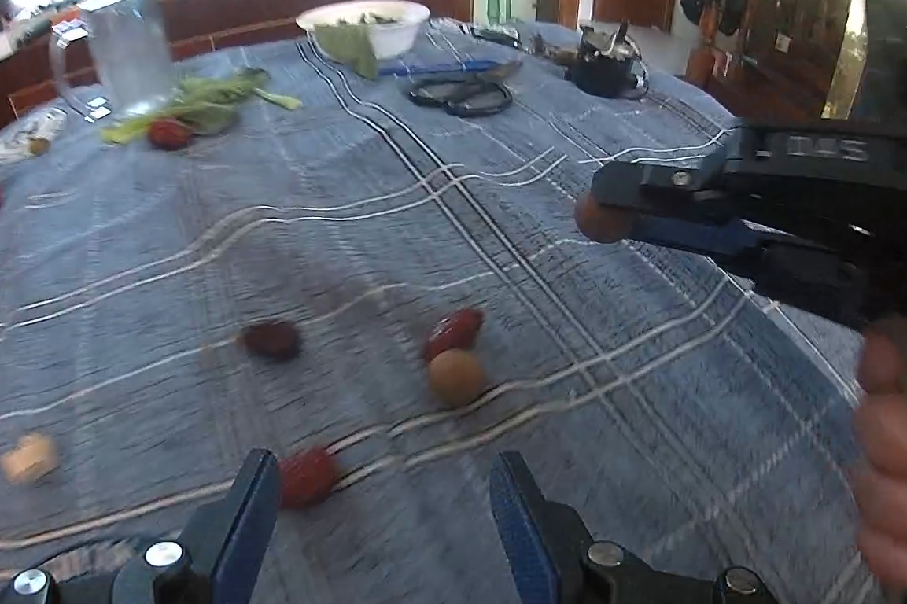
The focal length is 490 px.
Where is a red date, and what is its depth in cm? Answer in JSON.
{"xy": [306, 477], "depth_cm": 16.0}
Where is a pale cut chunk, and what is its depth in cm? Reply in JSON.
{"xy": [29, 458], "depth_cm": 16.2}
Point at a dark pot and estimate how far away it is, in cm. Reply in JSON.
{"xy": [603, 67], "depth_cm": 38.2}
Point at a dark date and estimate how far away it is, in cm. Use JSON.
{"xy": [273, 340], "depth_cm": 20.4}
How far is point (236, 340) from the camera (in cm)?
21.8
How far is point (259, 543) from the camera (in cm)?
9.1
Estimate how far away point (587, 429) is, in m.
0.178
